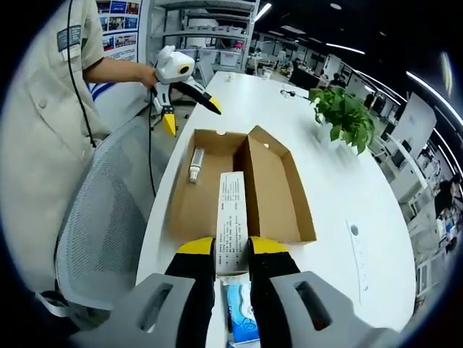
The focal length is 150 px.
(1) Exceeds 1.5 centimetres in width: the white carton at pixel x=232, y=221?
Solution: Yes
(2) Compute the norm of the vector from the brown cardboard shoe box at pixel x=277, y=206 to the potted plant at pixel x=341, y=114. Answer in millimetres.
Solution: 475 millimetres
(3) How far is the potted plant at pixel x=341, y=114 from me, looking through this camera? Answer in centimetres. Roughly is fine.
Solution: 46 centimetres
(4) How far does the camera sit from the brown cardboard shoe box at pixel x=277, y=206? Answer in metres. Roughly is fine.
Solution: 0.32 metres
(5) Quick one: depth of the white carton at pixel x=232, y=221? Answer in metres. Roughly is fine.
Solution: 0.13 metres
